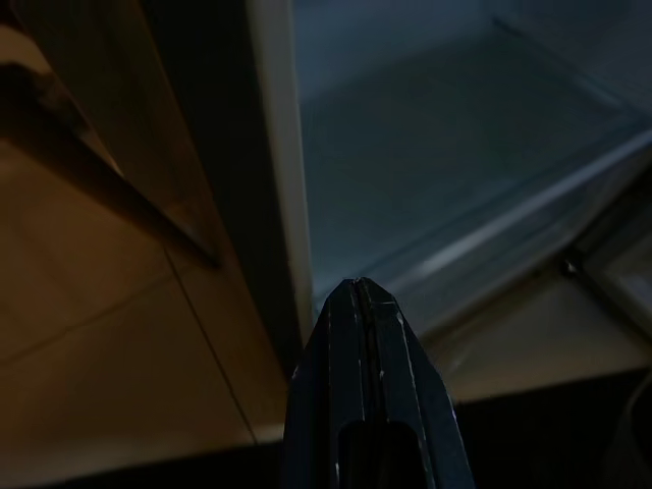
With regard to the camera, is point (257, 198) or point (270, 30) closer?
point (270, 30)

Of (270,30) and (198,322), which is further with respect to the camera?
(198,322)

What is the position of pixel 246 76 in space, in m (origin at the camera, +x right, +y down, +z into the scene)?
(-0.022, -0.046, 0.109)

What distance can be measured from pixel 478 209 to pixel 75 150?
0.416 meters

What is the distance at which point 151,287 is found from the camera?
727mm

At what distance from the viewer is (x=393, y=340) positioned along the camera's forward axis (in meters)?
0.078

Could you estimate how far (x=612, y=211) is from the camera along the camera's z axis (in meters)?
0.572

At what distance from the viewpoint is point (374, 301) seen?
87 mm

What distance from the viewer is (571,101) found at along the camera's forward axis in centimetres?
49.1

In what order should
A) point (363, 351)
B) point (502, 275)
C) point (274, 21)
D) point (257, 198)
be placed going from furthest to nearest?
point (502, 275) → point (257, 198) → point (274, 21) → point (363, 351)

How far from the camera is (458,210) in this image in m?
0.413

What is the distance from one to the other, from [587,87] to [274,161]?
522 millimetres

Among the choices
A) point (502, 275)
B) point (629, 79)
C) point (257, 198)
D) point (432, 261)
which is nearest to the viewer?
point (257, 198)

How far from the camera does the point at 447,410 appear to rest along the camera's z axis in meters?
0.068

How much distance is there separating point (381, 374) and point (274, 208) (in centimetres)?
9.7

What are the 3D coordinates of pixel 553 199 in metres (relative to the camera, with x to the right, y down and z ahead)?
(0.233, -0.050, 0.419)

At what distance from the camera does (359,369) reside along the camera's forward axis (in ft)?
0.241

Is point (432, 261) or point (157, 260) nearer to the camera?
point (432, 261)

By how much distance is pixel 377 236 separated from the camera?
398 millimetres

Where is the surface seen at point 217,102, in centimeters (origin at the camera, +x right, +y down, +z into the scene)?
(-3.1, -4.0, 11.3)

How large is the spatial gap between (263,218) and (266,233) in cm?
1.0

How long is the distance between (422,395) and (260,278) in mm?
137

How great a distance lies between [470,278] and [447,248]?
0.609 ft
